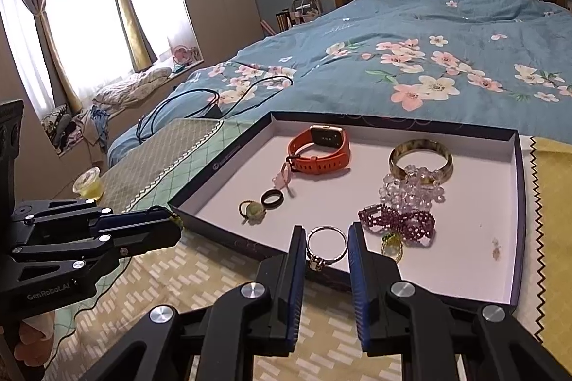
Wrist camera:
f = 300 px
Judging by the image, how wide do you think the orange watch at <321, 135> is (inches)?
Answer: It's about 2.8 in across.
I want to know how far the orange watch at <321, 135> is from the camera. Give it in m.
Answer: 0.335 m from the camera.
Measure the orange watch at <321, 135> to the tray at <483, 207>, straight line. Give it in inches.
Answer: Roughly 7.4 in in a straight line.
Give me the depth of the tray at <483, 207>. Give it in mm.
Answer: Looks like 222 mm.
